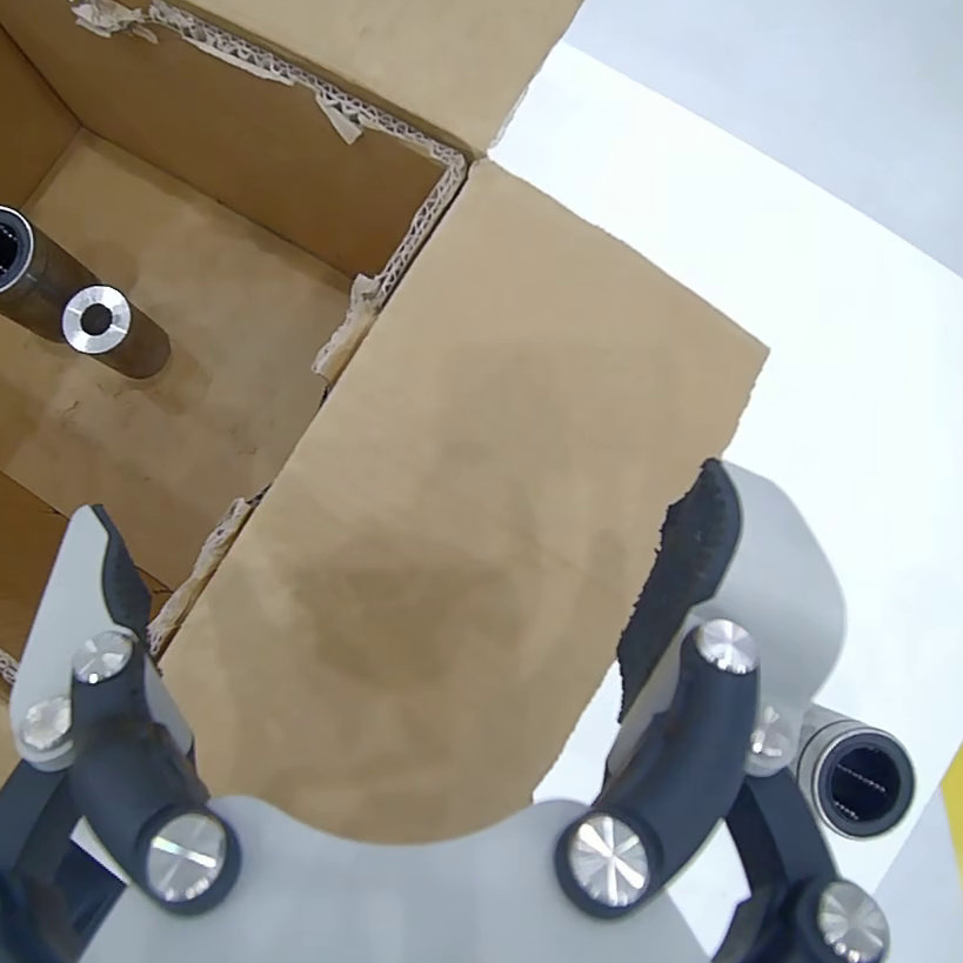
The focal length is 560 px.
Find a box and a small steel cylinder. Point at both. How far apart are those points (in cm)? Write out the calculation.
Box: pixel (419, 432), depth ≈ 18.0 cm
Small steel cylinder: pixel (99, 325), depth ≈ 30.6 cm
Difference across the image ≈ 18.9 cm
Depth difference = 30.6 - 18.0 = 12.6 cm
Distance = sqrt(difference across the image^2 + depth difference^2) = sqrt(18.9^2 + 12.6^2) = 22.7 cm
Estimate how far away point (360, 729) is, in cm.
17.1
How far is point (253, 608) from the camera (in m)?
0.175
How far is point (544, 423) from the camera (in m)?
0.180
